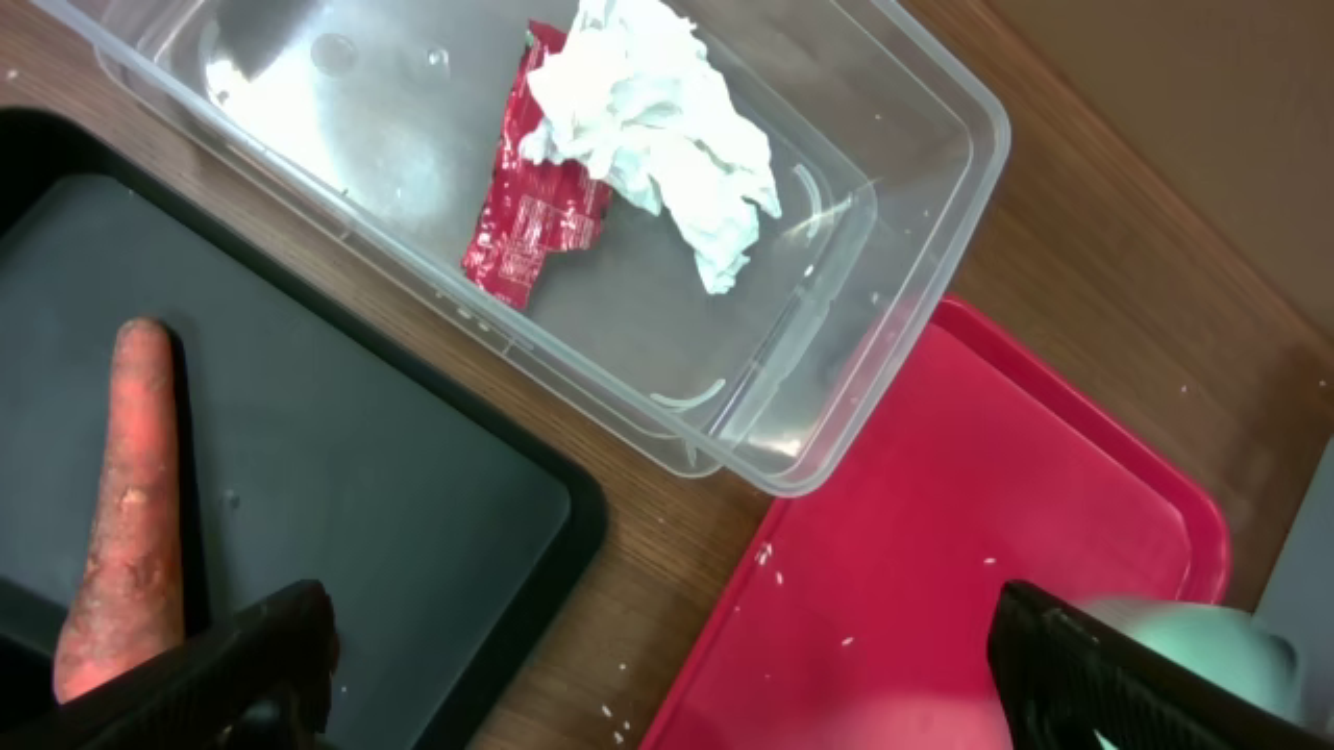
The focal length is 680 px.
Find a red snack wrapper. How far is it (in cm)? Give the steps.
Position in the image: (549, 201)
Opposite edges: (496, 156), (610, 189)
Apparent size = √((610 - 496)² + (189 - 156)²) = 119 px
True size ≈ 5.2 cm
Depth = focal length · true size / apparent size = 680 · 5.2 / 119 = 29.7 cm
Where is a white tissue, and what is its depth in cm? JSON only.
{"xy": [640, 121], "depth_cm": 29.5}
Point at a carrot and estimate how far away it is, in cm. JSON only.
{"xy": [128, 613], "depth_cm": 24.1}
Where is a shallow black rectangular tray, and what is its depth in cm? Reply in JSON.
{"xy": [367, 486], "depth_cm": 29.4}
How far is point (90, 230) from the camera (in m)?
0.269
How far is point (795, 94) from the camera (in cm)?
34.0
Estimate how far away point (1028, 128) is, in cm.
40.6
